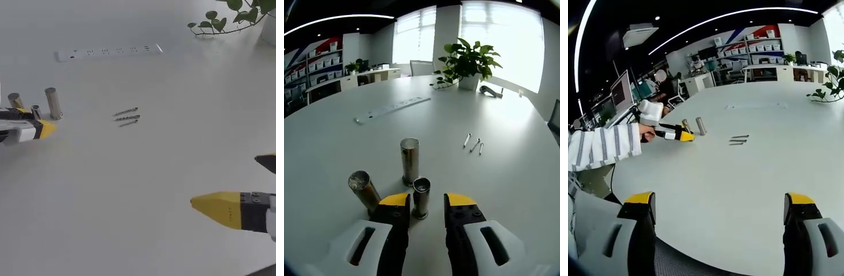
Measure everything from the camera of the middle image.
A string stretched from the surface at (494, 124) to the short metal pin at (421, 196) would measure thirty-three centimetres.
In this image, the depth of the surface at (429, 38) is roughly two hundred thirty-three centimetres.
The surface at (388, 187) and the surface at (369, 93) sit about fifty-one centimetres from each other.
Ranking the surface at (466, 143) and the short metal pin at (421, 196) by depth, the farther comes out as the surface at (466, 143).
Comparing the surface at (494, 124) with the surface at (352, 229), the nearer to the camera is the surface at (352, 229).
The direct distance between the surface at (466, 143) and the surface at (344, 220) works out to twenty-four centimetres.
